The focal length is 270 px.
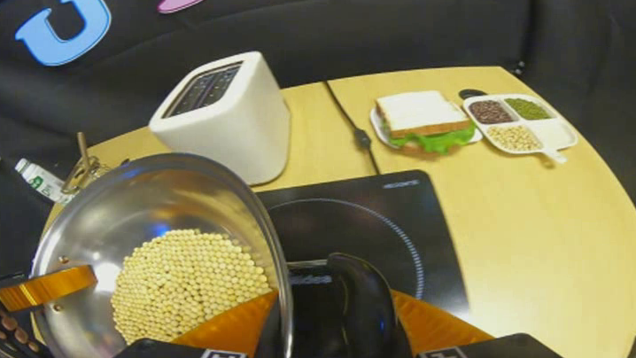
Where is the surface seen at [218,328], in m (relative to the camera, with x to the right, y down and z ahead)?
(-0.043, 0.069, 0.089)

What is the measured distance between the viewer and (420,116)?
310mm

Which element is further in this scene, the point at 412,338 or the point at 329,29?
the point at 329,29

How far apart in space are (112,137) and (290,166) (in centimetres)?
82.9

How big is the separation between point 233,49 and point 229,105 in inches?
17.59

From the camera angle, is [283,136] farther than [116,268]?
Yes

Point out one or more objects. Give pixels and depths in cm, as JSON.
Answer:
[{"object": "black cooktop", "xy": [380, 218], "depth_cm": 23.0}, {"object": "wooden table", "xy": [539, 252], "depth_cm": 19.1}, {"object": "pot", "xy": [158, 252], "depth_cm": 19.9}, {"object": "sandwich", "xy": [423, 120], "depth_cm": 30.4}, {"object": "divided dish", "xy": [518, 123], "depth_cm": 30.6}]

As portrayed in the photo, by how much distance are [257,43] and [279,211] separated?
0.525m

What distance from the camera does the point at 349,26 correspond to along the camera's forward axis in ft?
1.729

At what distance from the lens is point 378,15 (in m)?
0.496

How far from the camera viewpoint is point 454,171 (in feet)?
0.939

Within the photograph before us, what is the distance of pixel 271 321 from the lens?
9.9 cm

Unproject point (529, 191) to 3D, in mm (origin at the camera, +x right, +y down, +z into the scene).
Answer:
(252, 9, 243)

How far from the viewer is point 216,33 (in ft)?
1.688

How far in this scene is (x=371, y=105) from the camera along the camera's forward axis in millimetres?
412

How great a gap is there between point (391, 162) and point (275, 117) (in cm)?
16.7

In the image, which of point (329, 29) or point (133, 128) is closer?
point (329, 29)

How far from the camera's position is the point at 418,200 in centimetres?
23.6
